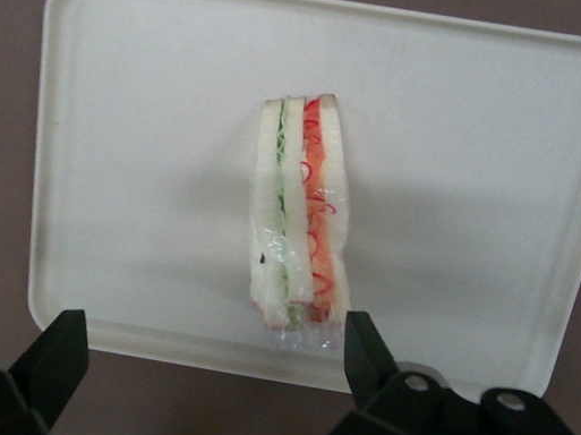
Prompt: Relative to the gripper's current aim, how far over and up or down is the sandwich near (299, 220) (centimetres)? Count right and down as positive.
Response: (3.8, -1.5)

Prompt: Estimate how far from the lens the sandwich near (299, 220) is. Report lengths in centimetres.
Response: 23.9

Prompt: Relative to the gripper's current aim, how far over and up or down is the tray near (137, 126) (centimetres)? Use signs: + is right and down.
Response: (-6.4, -6.3)

